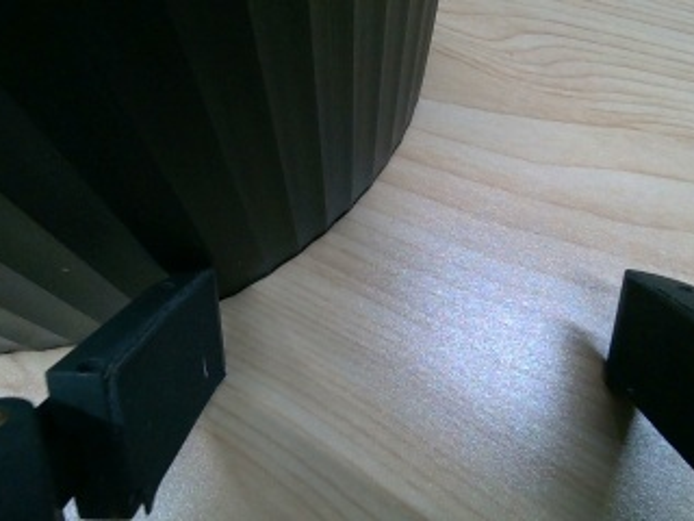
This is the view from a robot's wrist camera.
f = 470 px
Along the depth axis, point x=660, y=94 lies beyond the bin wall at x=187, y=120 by seven centimetres.
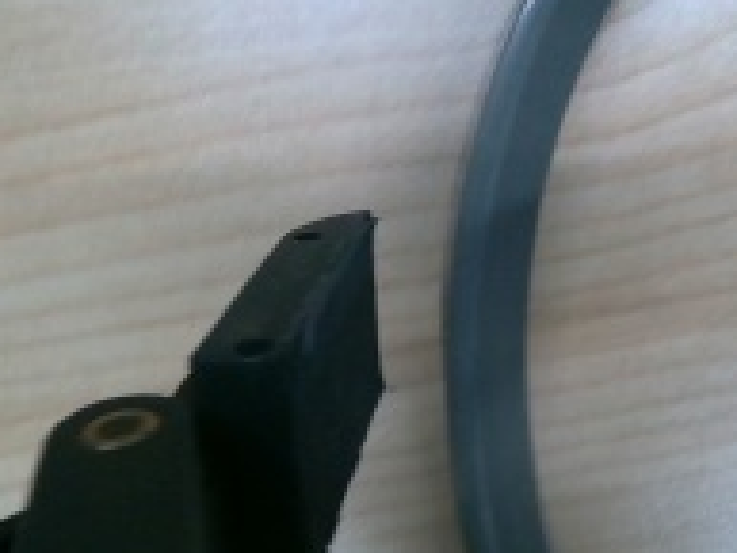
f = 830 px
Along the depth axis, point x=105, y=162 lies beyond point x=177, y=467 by eight centimetres.
